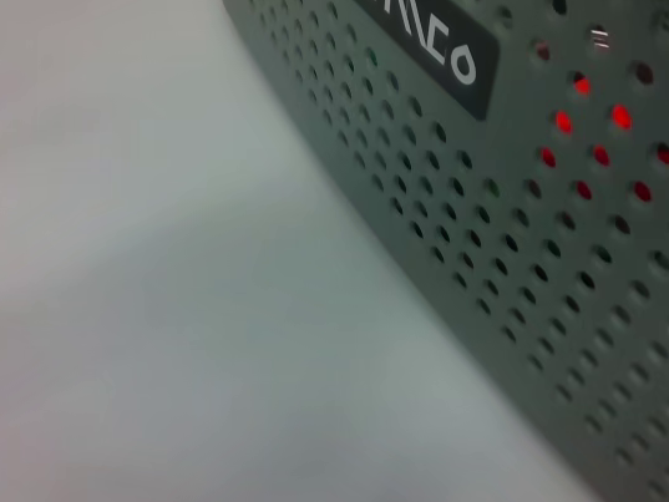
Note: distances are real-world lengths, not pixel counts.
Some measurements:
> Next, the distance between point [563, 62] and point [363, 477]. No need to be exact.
about 136 mm
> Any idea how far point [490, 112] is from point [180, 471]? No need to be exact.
about 137 mm
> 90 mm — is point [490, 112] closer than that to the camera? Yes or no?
no
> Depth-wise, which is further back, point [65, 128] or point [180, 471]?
point [65, 128]
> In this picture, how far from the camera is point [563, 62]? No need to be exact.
about 140 mm
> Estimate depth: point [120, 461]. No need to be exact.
about 226 mm
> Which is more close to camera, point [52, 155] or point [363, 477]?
point [363, 477]
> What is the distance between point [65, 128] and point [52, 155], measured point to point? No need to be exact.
about 14 mm
